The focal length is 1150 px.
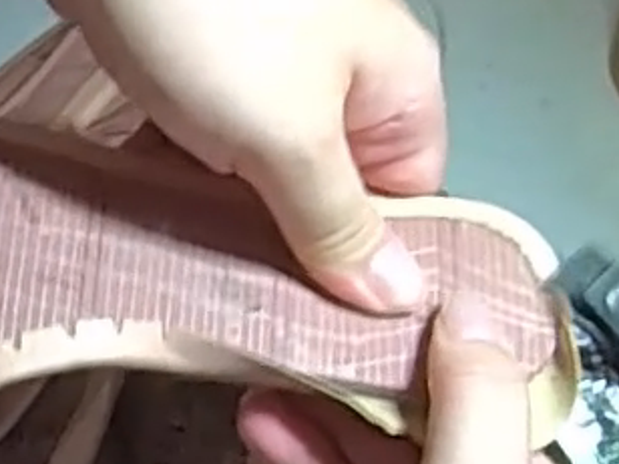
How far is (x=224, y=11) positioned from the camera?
0.740 feet

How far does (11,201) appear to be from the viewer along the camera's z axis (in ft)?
0.848

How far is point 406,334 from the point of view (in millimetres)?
269

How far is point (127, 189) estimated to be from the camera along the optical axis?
0.269 meters

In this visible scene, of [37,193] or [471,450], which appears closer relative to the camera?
[471,450]

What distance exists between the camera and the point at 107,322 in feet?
0.830

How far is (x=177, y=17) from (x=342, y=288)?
0.247 feet

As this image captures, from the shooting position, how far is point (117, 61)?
23.1 centimetres

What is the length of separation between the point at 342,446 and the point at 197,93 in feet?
0.305

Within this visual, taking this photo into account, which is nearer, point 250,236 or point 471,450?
point 471,450

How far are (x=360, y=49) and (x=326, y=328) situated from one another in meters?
0.066

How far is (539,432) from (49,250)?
120mm

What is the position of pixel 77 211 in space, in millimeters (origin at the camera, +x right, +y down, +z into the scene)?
(-53, -5, 263)

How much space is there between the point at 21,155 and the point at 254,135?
62mm

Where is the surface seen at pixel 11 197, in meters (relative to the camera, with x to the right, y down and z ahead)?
(-0.067, -0.008, 0.259)

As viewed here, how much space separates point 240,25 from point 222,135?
22 mm

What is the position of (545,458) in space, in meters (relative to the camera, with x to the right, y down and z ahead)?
(0.054, 0.052, 0.265)

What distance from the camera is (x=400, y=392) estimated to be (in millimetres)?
264

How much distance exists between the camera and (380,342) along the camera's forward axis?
0.878 feet

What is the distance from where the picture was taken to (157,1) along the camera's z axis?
0.224 meters
